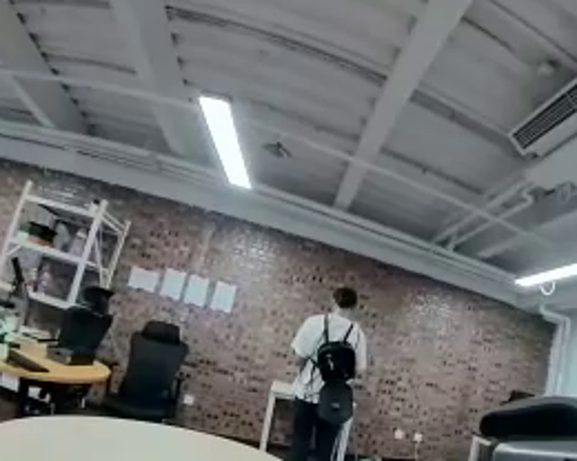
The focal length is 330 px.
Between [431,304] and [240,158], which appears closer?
[240,158]

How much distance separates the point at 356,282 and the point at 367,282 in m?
0.10

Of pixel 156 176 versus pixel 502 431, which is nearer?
pixel 502 431

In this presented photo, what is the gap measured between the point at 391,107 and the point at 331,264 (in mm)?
1762

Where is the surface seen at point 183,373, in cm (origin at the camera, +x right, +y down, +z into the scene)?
(-94.7, 113.2, 284.1)

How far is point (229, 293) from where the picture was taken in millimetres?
3053

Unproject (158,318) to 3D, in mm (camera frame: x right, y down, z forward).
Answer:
(-1129, 685, 2987)

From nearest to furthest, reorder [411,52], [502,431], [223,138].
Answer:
[502,431] < [411,52] < [223,138]

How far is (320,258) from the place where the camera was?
315.5 cm

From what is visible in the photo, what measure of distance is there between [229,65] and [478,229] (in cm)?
213.4

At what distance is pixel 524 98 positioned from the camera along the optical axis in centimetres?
139.3

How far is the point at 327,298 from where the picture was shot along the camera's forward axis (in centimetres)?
303.6

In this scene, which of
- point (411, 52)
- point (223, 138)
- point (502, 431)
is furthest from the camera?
point (223, 138)

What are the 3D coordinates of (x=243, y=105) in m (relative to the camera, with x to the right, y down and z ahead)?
(-0.330, -0.837, 2.450)

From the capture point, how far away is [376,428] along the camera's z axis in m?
2.62

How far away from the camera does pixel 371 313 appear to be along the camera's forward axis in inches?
117.41

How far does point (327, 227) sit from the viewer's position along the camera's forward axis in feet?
10.10

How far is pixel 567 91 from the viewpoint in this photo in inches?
42.17

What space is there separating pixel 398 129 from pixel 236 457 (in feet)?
6.28

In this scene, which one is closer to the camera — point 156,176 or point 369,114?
point 369,114

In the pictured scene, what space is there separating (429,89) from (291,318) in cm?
211.5

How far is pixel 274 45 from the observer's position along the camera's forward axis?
72.67 inches

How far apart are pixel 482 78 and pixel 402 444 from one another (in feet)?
9.69
